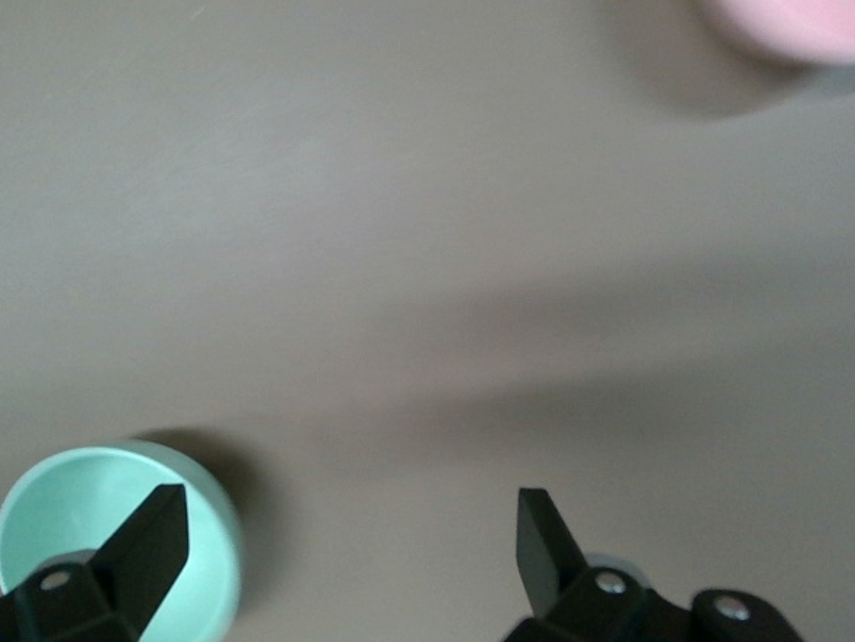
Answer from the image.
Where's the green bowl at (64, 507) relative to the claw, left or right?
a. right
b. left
b
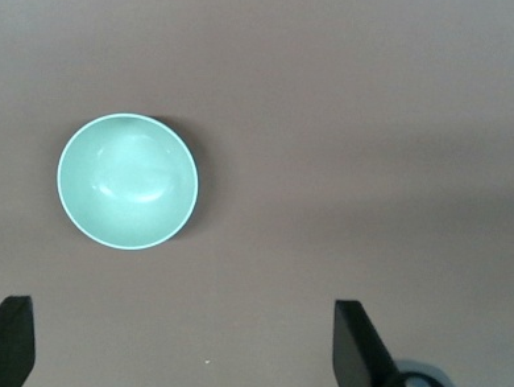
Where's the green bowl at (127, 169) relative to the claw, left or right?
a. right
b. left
b
